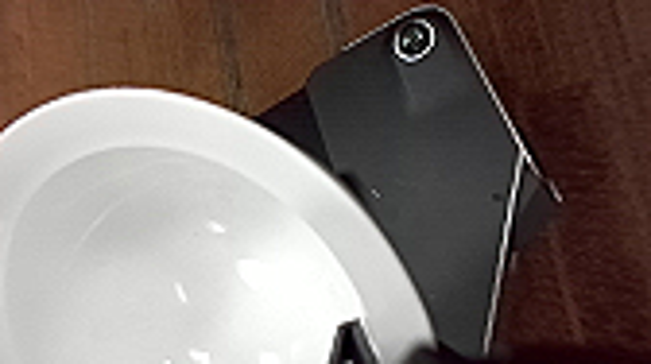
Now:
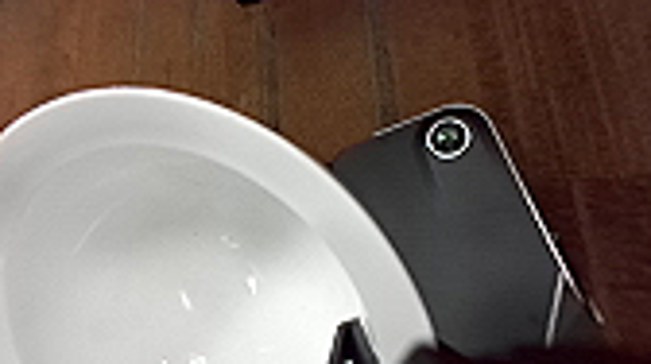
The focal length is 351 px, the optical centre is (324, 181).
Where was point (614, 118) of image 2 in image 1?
[551, 34]
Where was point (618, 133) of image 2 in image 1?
[554, 48]
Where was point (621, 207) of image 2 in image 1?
[560, 118]
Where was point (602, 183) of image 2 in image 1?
[542, 98]
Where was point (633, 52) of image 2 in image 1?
out of view
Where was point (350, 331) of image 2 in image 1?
on the gripper
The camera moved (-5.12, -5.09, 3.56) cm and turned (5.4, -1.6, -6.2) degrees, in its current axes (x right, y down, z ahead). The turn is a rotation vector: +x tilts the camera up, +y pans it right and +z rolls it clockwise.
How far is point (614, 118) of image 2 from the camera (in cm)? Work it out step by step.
Same point in image 1: (551, 34)
Lens distortion: small
Without the rotation = (551, 34) rotated by (-5.4, 1.6, 6.2) degrees = (571, 94)
Shift in x = 571 − 614 = -43 px
Pixels from centre = 571 − 324 = 247 px
Depth = (focal length × move right − pixels from centre × move ahead) / shift = (351 × (-5.12) − 247 × 3.56) / (-43) = (-1797.12 − 879.32) / (-43) = -2676.44 / (-43) = 62.2 cm
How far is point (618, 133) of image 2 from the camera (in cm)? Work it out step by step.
Same point in image 1: (554, 48)
Lens distortion: small
Without the rotation = (554, 48) rotated by (-5.4, 1.6, 6.2) degrees = (573, 108)
Shift in x = 573 − 618 = -45 px
Pixels from centre = 573 − 324 = 249 px
Depth = (focal length × move right − pixels from centre × move ahead) / shift = (351 × (-5.12) − 249 × 3.56) / (-45) = (-1797.12 − 886.44) / (-45) = -2683.56 / (-45) = 59.6 cm
